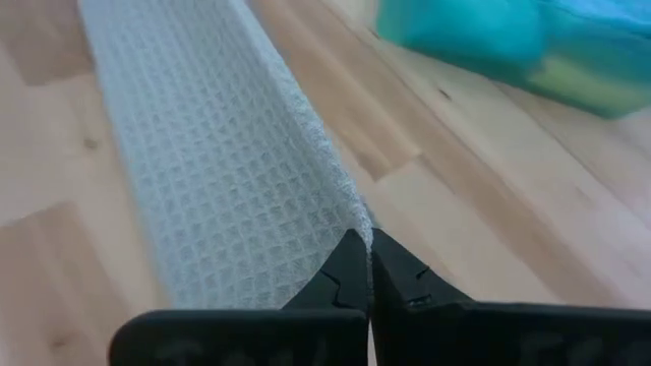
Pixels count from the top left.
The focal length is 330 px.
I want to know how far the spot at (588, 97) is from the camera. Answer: 27.4 centimeters
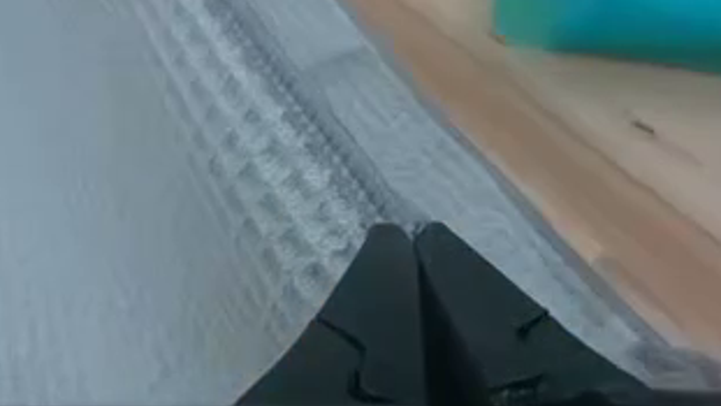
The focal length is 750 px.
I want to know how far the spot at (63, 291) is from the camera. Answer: 25.4 centimeters
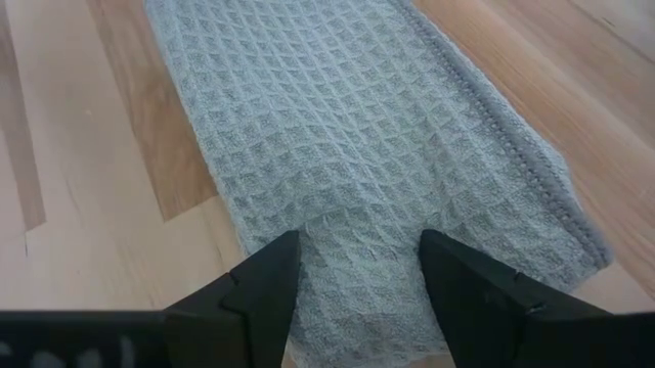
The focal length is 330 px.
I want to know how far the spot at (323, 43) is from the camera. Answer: 14.2 centimeters
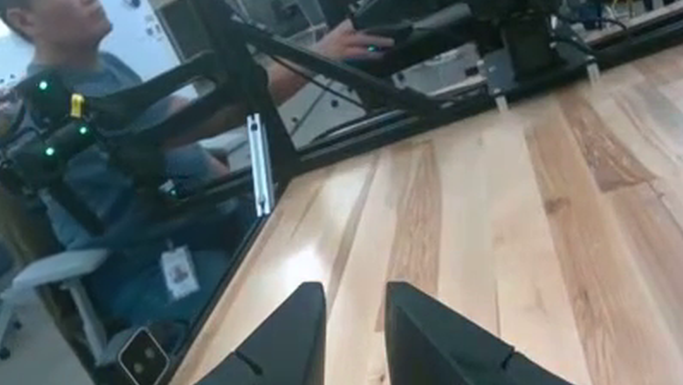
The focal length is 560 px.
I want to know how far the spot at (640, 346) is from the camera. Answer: 30.8 centimeters
